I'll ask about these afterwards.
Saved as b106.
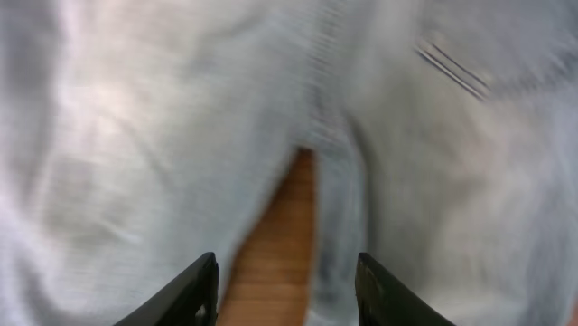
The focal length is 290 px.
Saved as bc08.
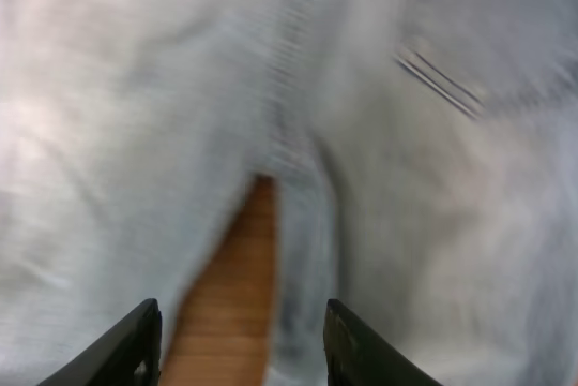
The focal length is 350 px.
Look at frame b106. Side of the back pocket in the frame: right.
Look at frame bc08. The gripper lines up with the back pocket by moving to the right.
